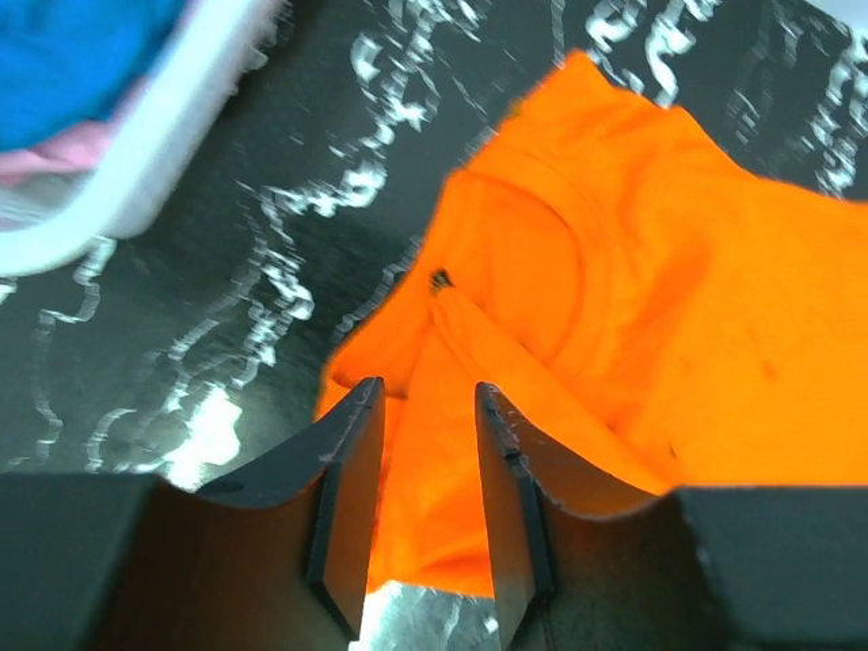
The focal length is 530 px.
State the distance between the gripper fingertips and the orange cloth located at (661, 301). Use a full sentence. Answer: Measured from the fingertips, the orange cloth is 20.0 cm away.
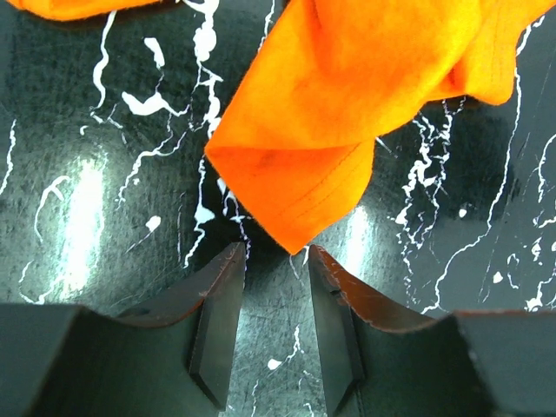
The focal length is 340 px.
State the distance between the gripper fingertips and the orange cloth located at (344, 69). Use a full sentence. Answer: Measured from the fingertips, the orange cloth located at (344, 69) is 8.0 cm away.
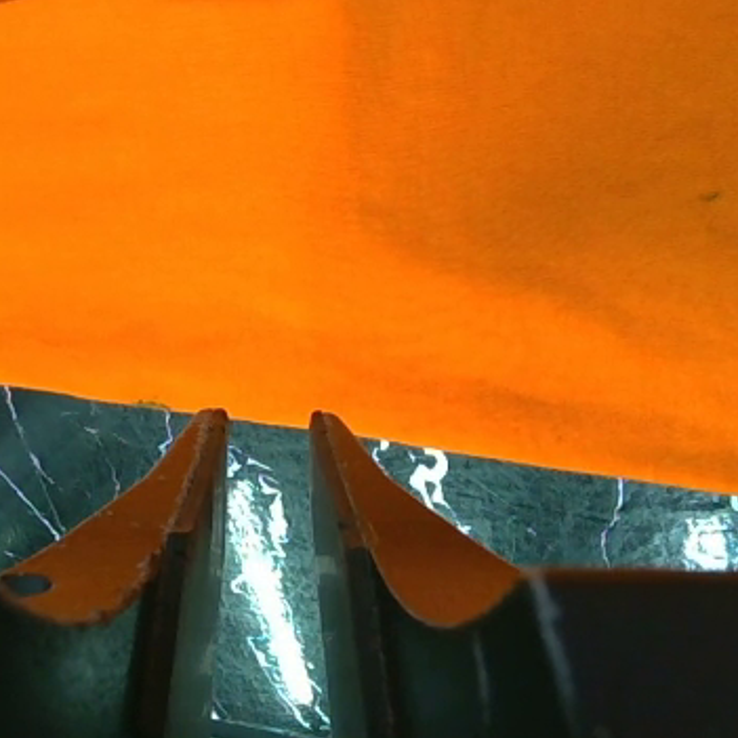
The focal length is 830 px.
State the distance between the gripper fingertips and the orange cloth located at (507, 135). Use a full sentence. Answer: Measured from the fingertips, the orange cloth is 7.4 cm away.
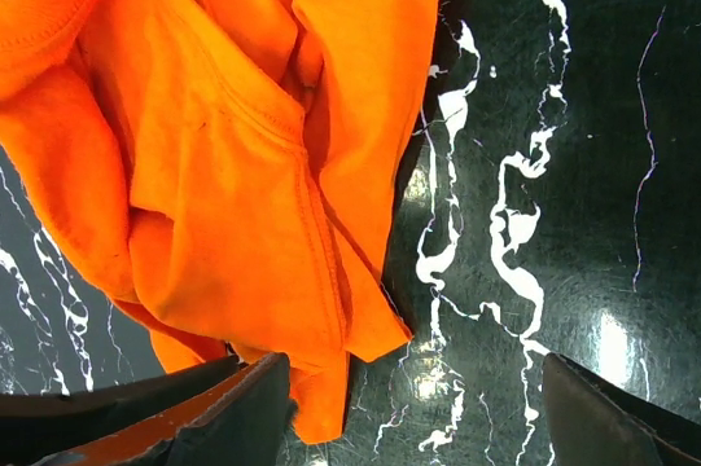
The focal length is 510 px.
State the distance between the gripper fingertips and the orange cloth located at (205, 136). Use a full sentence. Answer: Measured from the fingertips, the orange cloth is 14.7 cm away.
